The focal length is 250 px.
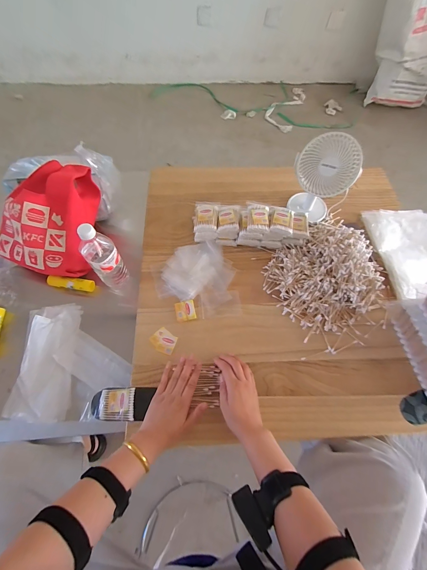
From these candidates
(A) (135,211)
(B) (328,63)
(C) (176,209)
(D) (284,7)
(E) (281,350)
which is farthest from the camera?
(B) (328,63)

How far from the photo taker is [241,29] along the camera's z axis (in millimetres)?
1613

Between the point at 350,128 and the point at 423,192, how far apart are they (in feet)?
2.126

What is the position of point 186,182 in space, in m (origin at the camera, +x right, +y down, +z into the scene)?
(-0.080, -0.303, 0.755)

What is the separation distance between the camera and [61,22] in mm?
1553

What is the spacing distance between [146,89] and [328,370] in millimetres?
2173

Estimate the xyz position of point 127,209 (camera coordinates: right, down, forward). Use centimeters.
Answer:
(-27.1, -23.8, 80.0)

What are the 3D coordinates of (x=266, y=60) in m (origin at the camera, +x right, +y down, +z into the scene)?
(0.368, -1.570, 1.783)

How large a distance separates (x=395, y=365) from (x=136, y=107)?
80.79 inches

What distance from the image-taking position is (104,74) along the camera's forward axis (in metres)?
1.762

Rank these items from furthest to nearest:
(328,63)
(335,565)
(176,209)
(328,63)
(176,209)
(335,565)

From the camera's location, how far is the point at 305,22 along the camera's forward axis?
1612mm

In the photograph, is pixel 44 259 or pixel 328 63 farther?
pixel 328 63

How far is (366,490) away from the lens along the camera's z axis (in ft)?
1.374

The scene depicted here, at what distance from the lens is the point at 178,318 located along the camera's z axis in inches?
23.22

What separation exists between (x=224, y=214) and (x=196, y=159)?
105.6 cm

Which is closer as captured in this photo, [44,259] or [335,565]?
[335,565]

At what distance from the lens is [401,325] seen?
586 millimetres

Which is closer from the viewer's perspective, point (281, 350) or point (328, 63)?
point (281, 350)

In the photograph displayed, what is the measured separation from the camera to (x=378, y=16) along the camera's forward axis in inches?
61.18

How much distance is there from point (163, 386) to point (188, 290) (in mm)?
224

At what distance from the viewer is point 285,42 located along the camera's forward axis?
5.566ft

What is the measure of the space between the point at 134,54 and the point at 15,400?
2.143 m
